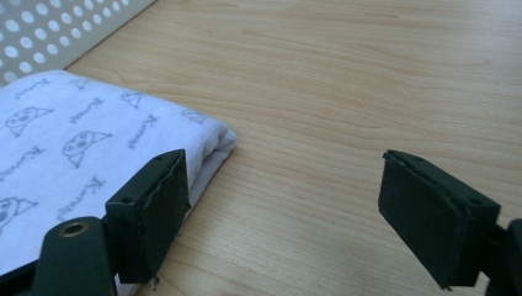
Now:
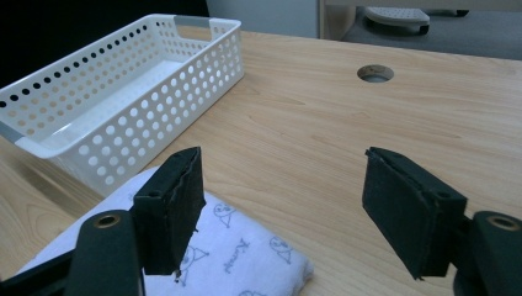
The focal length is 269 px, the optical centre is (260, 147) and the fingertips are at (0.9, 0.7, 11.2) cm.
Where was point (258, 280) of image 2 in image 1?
[165, 145]
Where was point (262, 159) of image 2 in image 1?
[188, 57]
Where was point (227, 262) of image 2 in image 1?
[132, 138]
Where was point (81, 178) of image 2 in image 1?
out of view
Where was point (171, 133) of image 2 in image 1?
[81, 41]
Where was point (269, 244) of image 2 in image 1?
[180, 113]
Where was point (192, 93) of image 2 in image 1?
out of view
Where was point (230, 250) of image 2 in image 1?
[136, 127]
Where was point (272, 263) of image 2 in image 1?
[181, 125]
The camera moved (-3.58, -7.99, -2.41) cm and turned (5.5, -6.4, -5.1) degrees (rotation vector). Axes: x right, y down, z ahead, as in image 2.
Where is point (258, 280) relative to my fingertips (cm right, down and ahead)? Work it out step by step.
Match in image 1: (165, 145)
Lens distortion: small
Without the rotation = (165, 145) rotated by (-5.5, 6.4, 5.1) degrees = (197, 164)
Parallax in y = 164 − 280 = -116 px
Pixels from centre = 164 − 147 = 17 px
Depth = (focal length × move down − pixels from centre × move ahead) ÷ parallax = (269 × (-7.99) − 17 × (-2.41)) ÷ (-116) = (-2149.31 − (-40.97)) ÷ (-116) = -2108.34 ÷ (-116) = 18.2 cm
Right of the camera = (x − centre x) × depth ÷ focal length = (258 − 260) × 18.2 ÷ 269 = -0.1 cm
Down from the camera = (y − centre y) × depth ÷ focal length = (280 − 147) × 18.2 ÷ 269 = 9.0 cm
From the fingertips = (right, down, depth) − fingertips = (-0.1, 9.0, 18.2) − (0.9, 0.7, 11.2) = (-1.0, 8.3, 7.0) cm
Is that point where the fingertips would close? no
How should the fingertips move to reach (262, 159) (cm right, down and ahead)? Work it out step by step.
Match in image 1: (188, 57)
Lens distortion: small
Without the rotation = (188, 57) rotated by (-5.5, 6.4, 5.1) degrees = (228, 82)
Parallax in y = 82 − 159 = -77 px
Pixels from centre = 82 − 147 = -65 px
Depth = (focal length × move down − pixels from centre × move ahead) ÷ parallax = (269 × (-7.99) − (-65) × (-2.41)) ÷ (-77) = (-2149.31 − 156.65) ÷ (-77) = -2305.96 ÷ (-77) = 29.9 cm
Right of the camera = (x − centre x) × depth ÷ focal length = (262 − 260) × 29.9 ÷ 269 = 0.2 cm
Down from the camera = (y − centre y) × depth ÷ focal length = (159 − 147) × 29.9 ÷ 269 = 1.3 cm
From the fingertips = (right, down, depth) − fingertips = (0.2, 1.3, 29.9) − (0.9, 0.7, 11.2) = (-0.7, 0.6, 18.7) cm
Is that point where the fingertips would close? no
